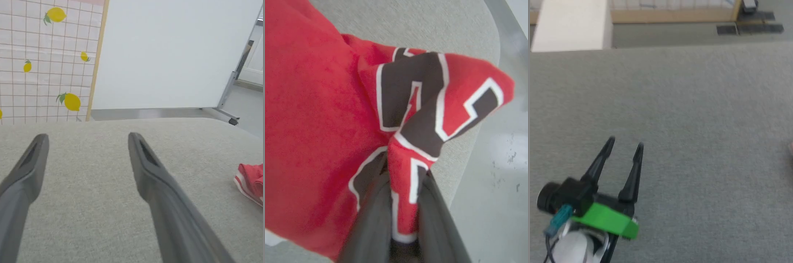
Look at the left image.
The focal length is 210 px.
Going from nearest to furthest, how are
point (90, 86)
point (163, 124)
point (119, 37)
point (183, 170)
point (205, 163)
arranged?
point (183, 170)
point (205, 163)
point (163, 124)
point (90, 86)
point (119, 37)

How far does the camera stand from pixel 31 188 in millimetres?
74

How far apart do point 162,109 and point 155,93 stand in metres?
0.157

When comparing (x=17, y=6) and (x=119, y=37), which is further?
(x=119, y=37)

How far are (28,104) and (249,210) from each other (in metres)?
0.796

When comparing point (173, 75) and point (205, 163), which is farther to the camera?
point (173, 75)

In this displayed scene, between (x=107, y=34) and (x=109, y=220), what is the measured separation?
0.977 meters

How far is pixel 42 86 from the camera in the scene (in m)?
0.791

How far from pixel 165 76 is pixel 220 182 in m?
1.086

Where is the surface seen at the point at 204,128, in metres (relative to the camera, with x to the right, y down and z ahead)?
(0.175, -0.008, 0.561)

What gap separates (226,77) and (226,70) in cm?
5.4

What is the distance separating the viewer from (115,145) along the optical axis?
362mm

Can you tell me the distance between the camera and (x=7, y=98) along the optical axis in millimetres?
736

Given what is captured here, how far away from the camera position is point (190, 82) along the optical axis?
149.2 centimetres

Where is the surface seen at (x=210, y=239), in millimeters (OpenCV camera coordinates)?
(22, 31, 65)

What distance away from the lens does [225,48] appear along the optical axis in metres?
1.497

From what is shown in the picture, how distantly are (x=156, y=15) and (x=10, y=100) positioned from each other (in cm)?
86.3

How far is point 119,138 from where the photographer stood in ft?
1.280

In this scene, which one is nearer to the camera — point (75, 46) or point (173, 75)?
point (75, 46)

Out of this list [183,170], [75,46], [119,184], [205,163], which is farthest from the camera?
[75,46]

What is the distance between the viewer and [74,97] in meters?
0.898

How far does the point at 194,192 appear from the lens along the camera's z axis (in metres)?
0.308

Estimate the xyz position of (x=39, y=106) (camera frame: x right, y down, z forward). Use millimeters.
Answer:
(-400, -111, 827)
